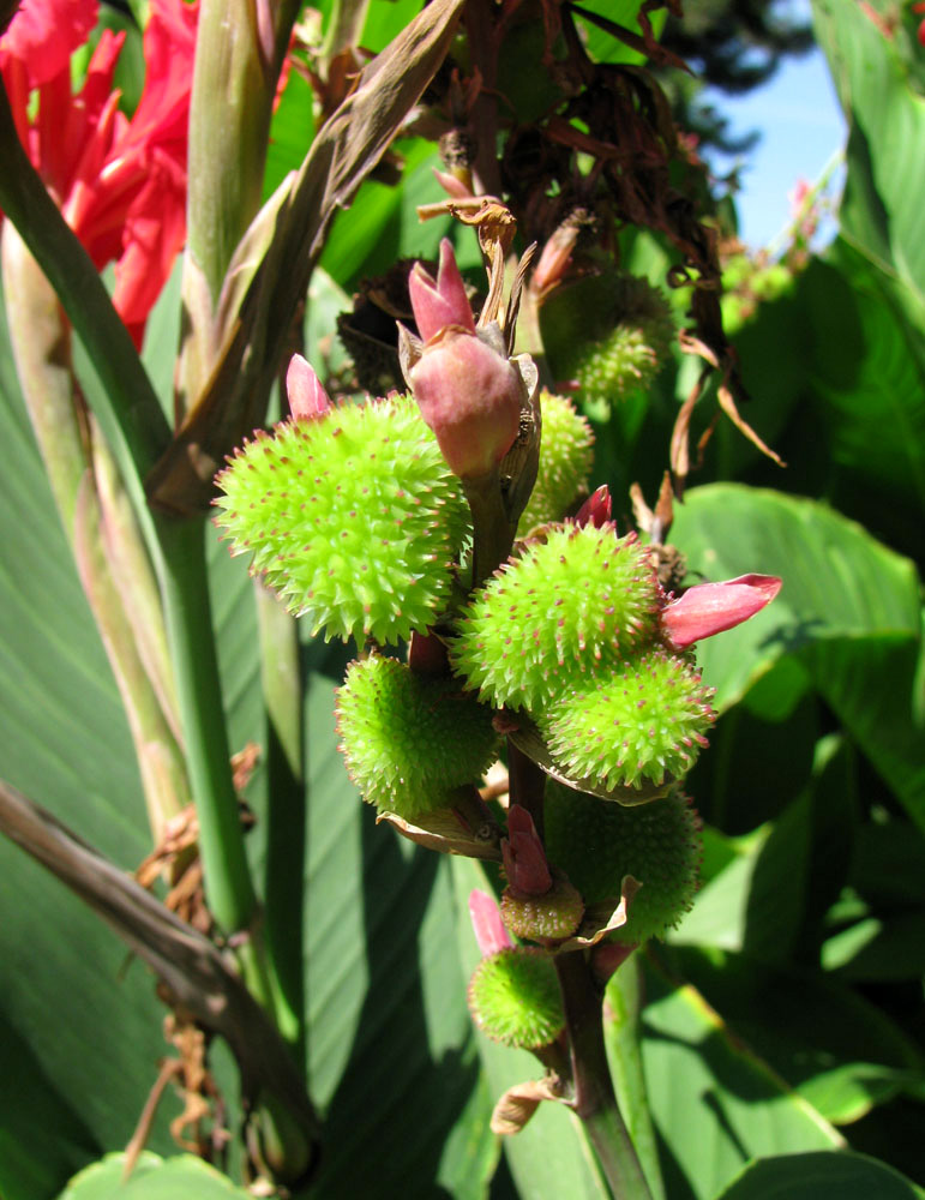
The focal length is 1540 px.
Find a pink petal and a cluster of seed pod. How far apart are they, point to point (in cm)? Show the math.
Pink petal: pixel (718, 606), depth ≈ 18.1 cm
Cluster of seed pod: pixel (588, 657), depth ≈ 18.0 cm
Difference in the image plane ≈ 1.6 cm
Depth difference = 18.1 − 18.0 = 0.1 cm
Distance = √(difference in the image plane² + depth difference²) = √(1.6² + 0.1²) = 1.6 cm
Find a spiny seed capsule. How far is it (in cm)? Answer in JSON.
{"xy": [350, 519], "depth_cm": 17.0}
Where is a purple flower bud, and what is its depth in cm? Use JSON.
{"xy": [468, 401], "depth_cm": 17.1}
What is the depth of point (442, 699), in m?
0.190
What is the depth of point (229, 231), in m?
0.255
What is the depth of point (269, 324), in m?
0.249
